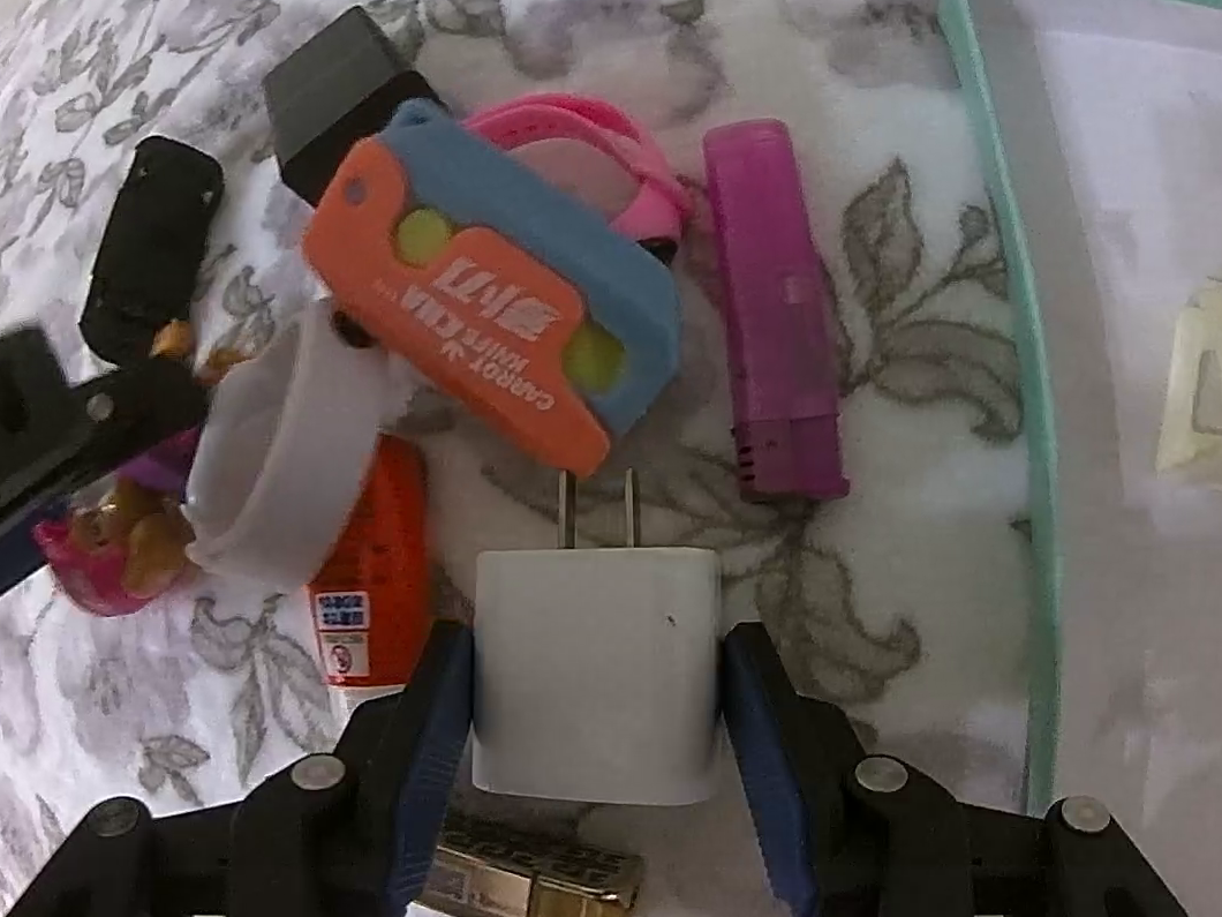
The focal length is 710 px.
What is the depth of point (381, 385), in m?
0.13
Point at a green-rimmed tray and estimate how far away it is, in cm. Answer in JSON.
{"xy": [1116, 601], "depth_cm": 10.5}
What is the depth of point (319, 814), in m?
0.07
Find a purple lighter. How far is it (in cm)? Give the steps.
Location: (779, 308)
Endpoints: (724, 318), (832, 305)
Apparent span = sqrt((832 - 724)**2 + (318 - 305)**2) = 109 px
Real span ~ 2.1 cm
Distance from the camera = focal length * real span / apparent span = 710 * 2.1 / 109 = 13.7 cm
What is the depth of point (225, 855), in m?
0.07
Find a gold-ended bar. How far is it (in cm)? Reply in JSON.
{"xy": [538, 892], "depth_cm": 11.0}
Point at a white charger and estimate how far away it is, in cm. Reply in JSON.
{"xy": [595, 671], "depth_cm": 10.7}
